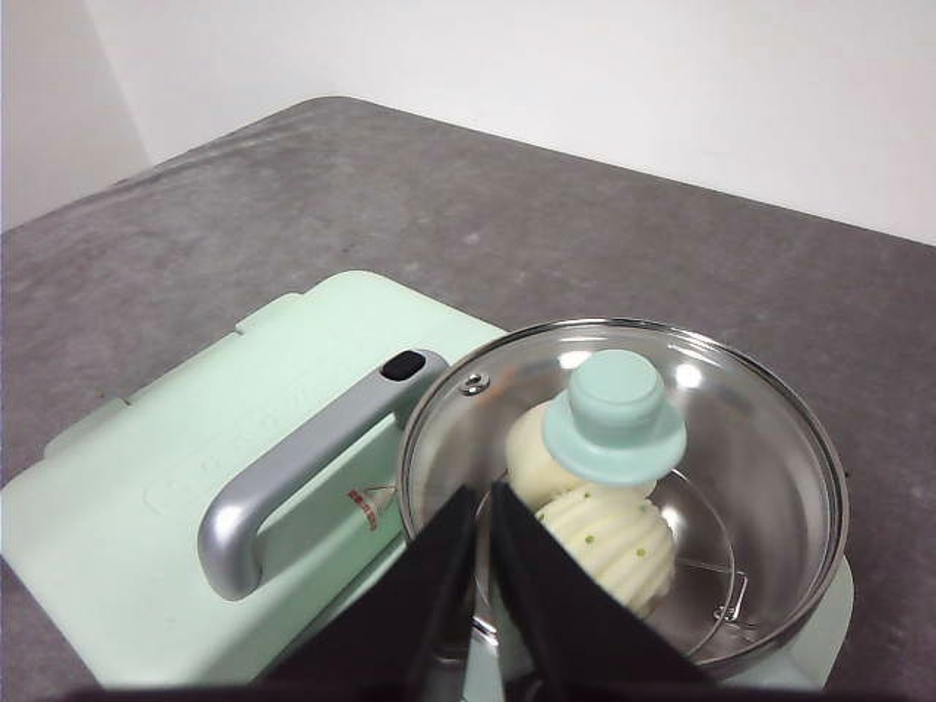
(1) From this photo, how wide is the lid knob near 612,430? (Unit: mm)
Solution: 43 millimetres
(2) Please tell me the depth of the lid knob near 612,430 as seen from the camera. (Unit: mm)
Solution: 215 millimetres
